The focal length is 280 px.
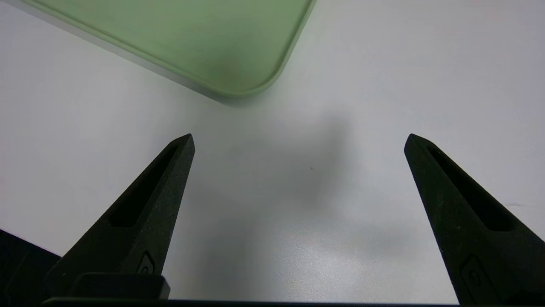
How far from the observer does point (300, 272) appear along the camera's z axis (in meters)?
0.189

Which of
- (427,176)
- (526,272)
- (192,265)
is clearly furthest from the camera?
(192,265)

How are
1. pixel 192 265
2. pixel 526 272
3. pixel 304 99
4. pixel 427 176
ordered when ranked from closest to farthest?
pixel 526 272
pixel 427 176
pixel 192 265
pixel 304 99

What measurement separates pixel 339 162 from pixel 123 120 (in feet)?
0.515

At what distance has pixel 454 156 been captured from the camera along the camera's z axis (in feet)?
0.679

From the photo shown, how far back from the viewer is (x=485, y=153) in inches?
8.23

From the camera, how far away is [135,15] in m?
0.202

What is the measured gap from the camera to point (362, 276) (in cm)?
19.1

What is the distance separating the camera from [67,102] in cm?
19.3

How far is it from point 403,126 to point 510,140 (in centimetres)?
8.7

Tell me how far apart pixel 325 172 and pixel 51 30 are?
22.4 cm

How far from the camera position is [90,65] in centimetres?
19.8

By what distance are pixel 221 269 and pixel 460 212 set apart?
15.2cm

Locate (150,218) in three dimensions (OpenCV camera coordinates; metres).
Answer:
(-0.034, 0.017, 0.076)

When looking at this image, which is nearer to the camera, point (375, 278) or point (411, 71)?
point (375, 278)

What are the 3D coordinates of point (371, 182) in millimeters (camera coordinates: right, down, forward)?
(70, 20, 200)

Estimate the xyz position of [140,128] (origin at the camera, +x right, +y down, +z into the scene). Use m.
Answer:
(-0.095, -0.019, 0.194)

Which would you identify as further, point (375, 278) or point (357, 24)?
point (357, 24)

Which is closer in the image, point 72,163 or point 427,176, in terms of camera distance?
point 427,176

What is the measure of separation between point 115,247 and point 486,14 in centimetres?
29.9

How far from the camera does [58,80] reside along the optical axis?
7.67 inches

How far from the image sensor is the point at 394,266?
0.634 feet

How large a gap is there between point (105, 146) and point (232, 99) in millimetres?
94
